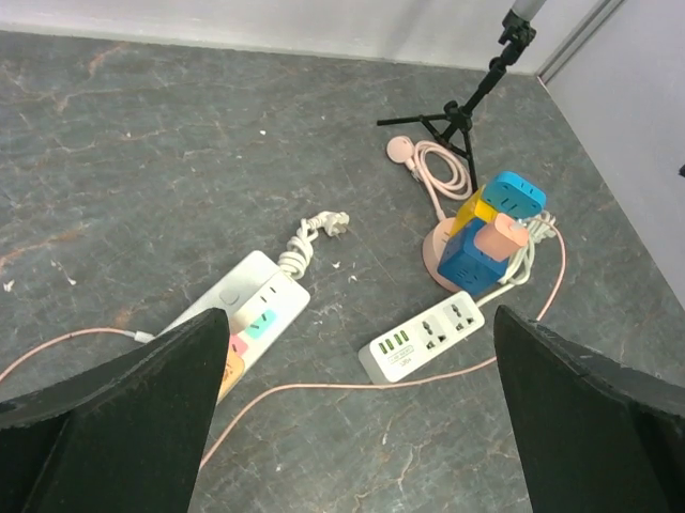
- Where should a robot be, left or right of the yellow cube seen at [475, 208], to pull it away from the side edge of the picture it's nearest?
A: left
B: right
- A: left
- If the yellow cube seen at [475, 208] were pushed a little toward the left edge of the frame, would it get farther from the centre?
A: no
B: yes
- A: no
- If someone blew on the blue cube socket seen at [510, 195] from the side facing the middle of the photo, which way would it drift in the image, right or left?
A: right
B: left
- A: right
